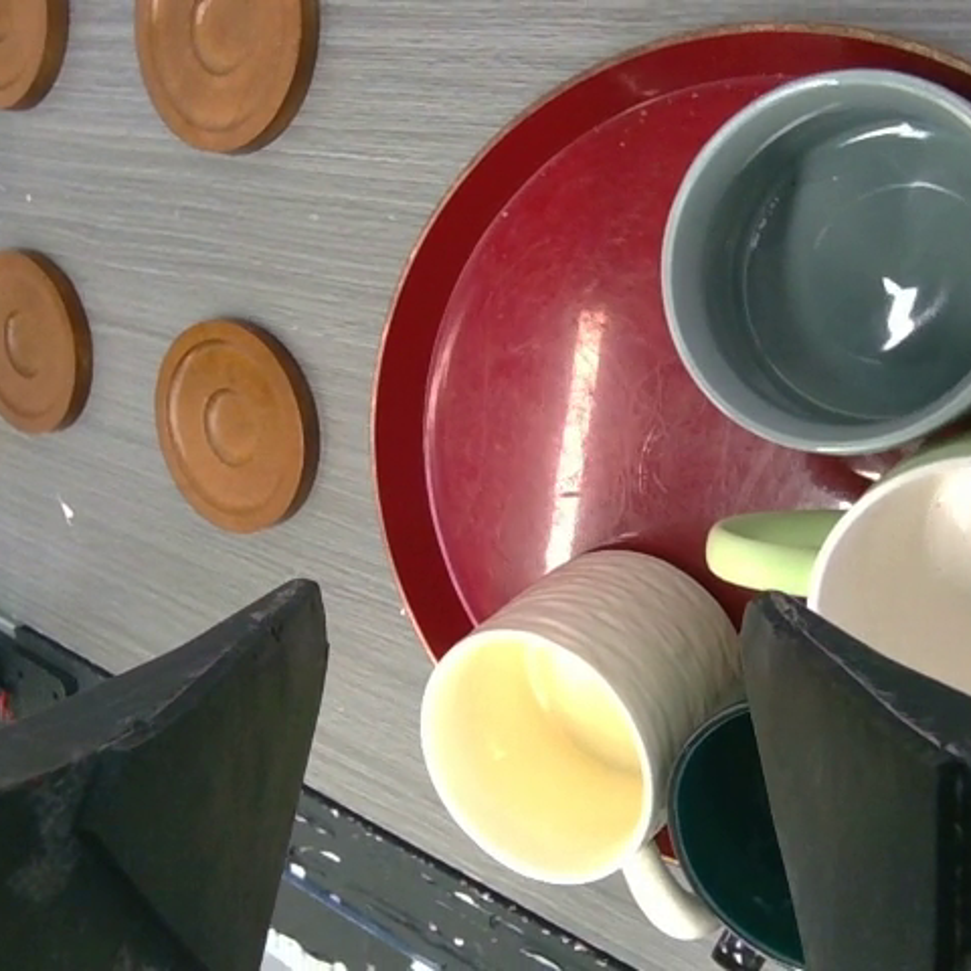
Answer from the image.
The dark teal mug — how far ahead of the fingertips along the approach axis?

1 inch.

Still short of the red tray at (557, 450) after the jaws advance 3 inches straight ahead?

Yep.

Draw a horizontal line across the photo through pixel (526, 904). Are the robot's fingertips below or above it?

In the photo, the robot's fingertips are above pixel (526, 904).

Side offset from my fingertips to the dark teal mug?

2 inches to the right.

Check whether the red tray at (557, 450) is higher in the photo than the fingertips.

Yep.

